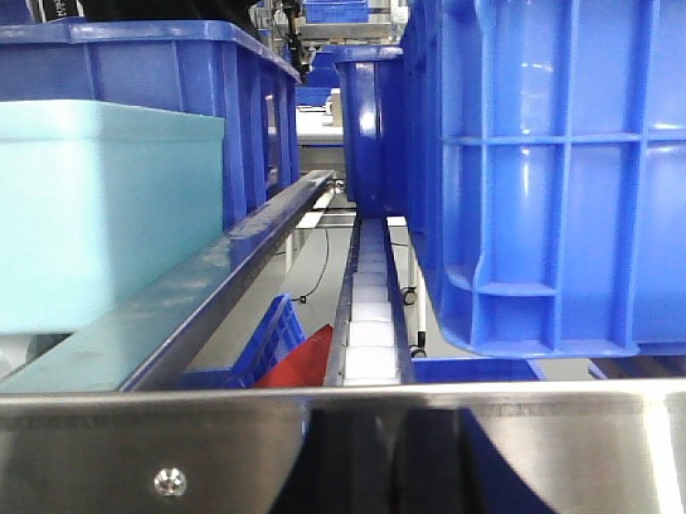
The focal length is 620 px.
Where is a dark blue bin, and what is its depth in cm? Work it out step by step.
Location: (371, 74)
Edges: (368, 47), (383, 216)
Size in pixels = sqrt((383 - 368)^2 + (216 - 47)^2) = 170 px
Actual size ≈ 17.6 cm
Distance = focal length * actual size / size in pixels = 620 * 17.6 / 170 = 64.2 cm
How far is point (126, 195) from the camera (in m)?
0.311
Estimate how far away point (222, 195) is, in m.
0.507
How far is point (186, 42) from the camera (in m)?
0.485
